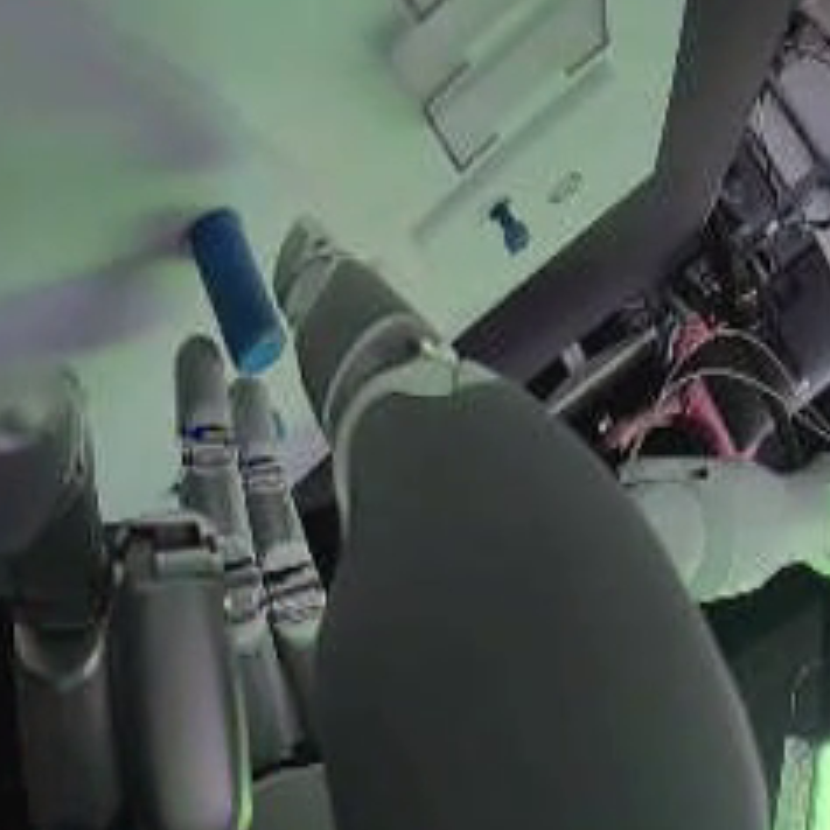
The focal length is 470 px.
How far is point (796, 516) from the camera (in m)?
0.350
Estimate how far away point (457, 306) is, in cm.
29.6
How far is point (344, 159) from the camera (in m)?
0.145
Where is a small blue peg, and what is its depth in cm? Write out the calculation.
Pixel: (225, 285)
Edges: (208, 211), (266, 369)
Size in pixels = sqrt((266 - 208)^2 + (369 - 211)^2) = 168 px
True size: about 4.5 cm
Depth = focal length * true size / size in pixels = 470 * 4.5 / 168 = 12.6 cm
